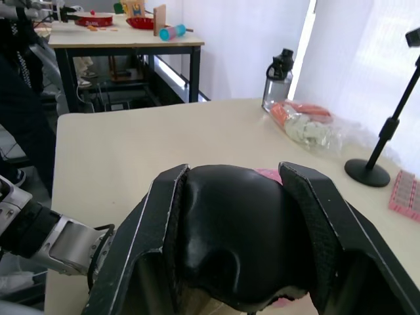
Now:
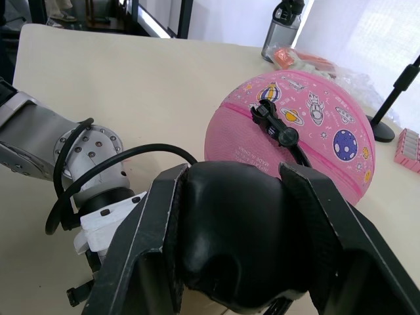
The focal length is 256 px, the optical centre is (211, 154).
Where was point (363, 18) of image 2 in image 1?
[351, 66]
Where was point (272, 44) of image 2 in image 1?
[269, 99]
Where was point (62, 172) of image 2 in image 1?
[95, 269]
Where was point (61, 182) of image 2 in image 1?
[95, 276]
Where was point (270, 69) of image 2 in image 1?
[269, 121]
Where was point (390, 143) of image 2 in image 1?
[385, 187]
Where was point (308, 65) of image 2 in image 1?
[302, 117]
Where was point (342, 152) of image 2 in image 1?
hidden
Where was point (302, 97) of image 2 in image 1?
hidden
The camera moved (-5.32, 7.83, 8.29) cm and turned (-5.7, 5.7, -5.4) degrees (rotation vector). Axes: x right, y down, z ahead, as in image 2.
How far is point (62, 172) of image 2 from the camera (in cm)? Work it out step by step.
In image 1: (95, 269)
Lens distortion: small
Without the rotation = (95, 269) rotated by (5.7, -5.7, 5.4) degrees = (58, 232)
Disparity in y = 232 - 172 = 60 px
Pixels from centre = 232 - 154 = 78 px
Depth = (focal length * move down - pixels from centre * move ahead) / disparity = (256 * 7.83 - 78 * 8.29) / 60 = (2004.48 - 646.62) / 60 = 1357.86 / 60 = 22.6 cm
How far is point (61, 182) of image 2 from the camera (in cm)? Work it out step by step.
In image 1: (95, 276)
Lens distortion: small
Without the rotation = (95, 276) rotated by (5.7, -5.7, 5.4) degrees = (58, 239)
Disparity in y = 239 - 182 = 57 px
Pixels from centre = 239 - 154 = 85 px
Depth = (focal length * move down - pixels from centre * move ahead) / disparity = (256 * 7.83 - 85 * 8.29) / 57 = (2004.48 - 704.65) / 57 = 1299.83 / 57 = 22.8 cm
